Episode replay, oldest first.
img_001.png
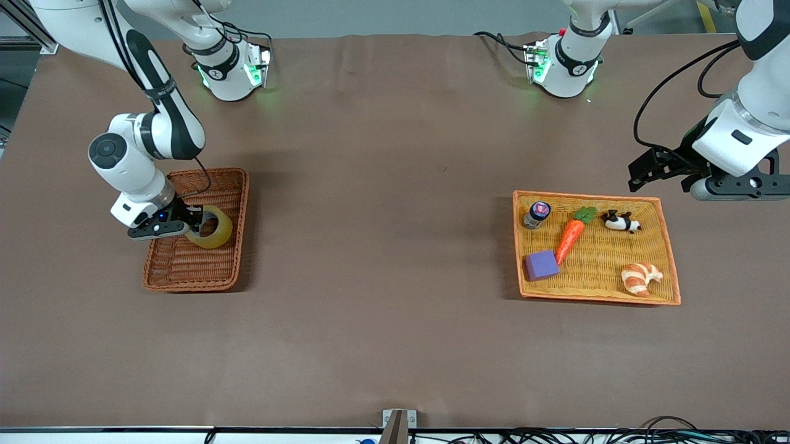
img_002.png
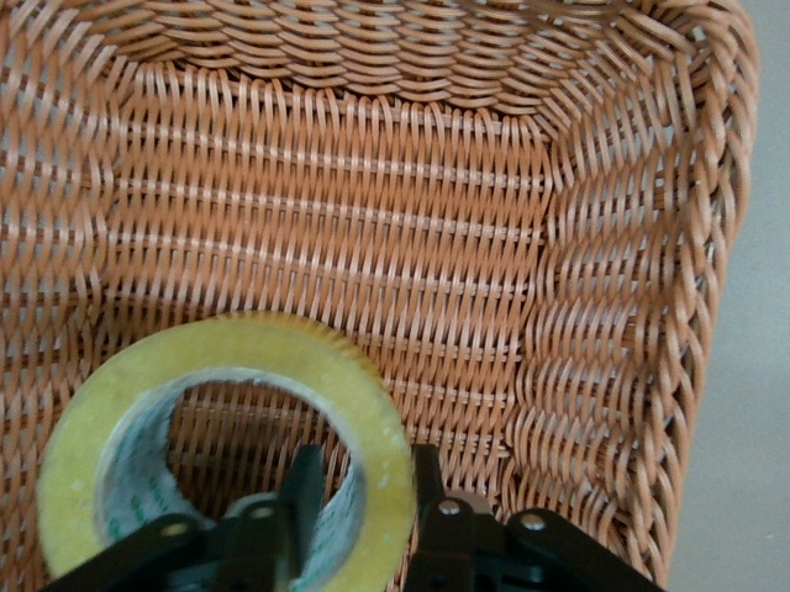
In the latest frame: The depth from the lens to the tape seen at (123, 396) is 14.5 cm.
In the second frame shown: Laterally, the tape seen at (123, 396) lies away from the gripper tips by 7.3 cm left.
